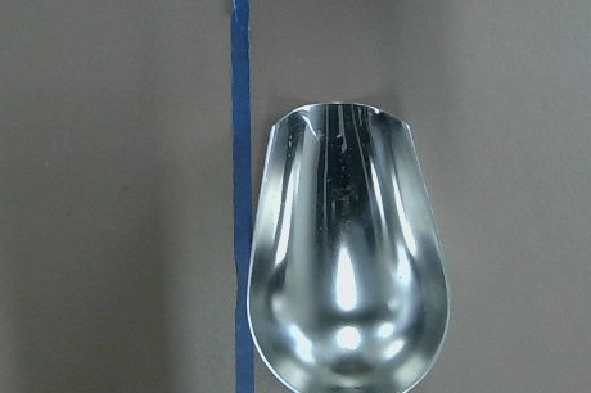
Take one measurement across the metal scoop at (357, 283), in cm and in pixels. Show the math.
Physical size ≈ 10.2 cm
Edge pixels: (248, 283), (445, 283)
Apparent size = 445 - 248 = 197 px
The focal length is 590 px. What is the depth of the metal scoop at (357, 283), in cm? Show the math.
Depth = focal length × physical size / apparent size = 590 × 10.2 / 197 = 30.5 cm
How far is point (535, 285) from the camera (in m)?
0.33
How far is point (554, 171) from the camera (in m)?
0.33
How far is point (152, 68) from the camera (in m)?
0.32
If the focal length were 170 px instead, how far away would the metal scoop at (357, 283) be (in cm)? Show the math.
Depth = focal length × physical size / apparent size = 170 × 10.2 / 197 = 8.8 cm
